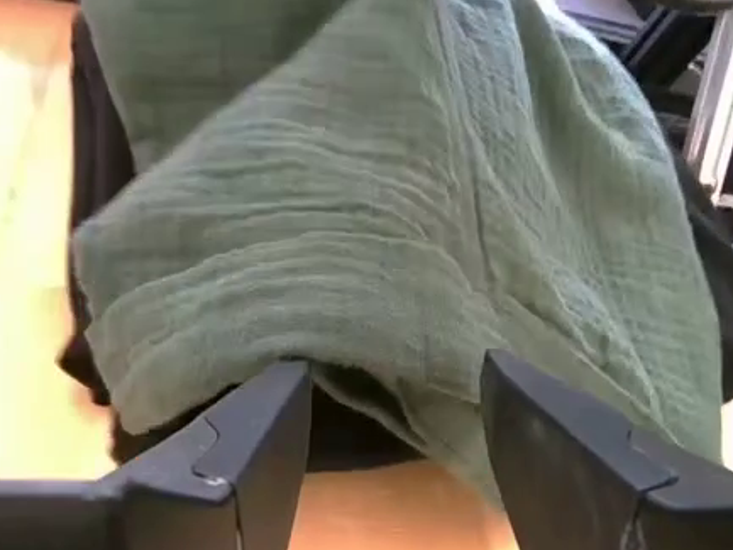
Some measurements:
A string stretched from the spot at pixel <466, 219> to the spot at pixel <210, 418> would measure 11cm.
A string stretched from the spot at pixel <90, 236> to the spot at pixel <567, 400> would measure 12cm.
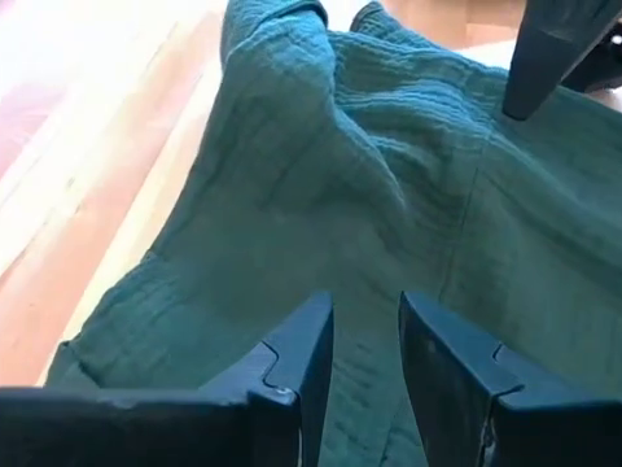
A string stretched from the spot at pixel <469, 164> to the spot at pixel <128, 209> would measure 19cm.
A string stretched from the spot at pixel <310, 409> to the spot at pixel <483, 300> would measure 14cm.
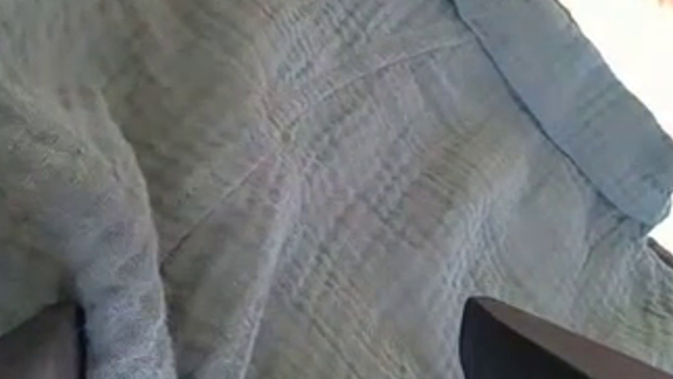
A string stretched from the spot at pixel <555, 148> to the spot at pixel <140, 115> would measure 20cm.
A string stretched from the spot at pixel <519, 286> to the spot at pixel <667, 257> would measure 11cm.
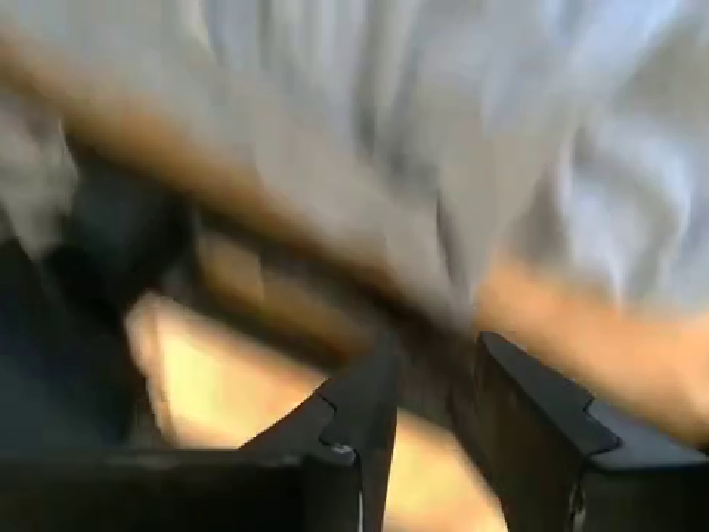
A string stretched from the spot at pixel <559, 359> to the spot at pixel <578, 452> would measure 24cm.
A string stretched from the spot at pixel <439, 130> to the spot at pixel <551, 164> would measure 5cm.
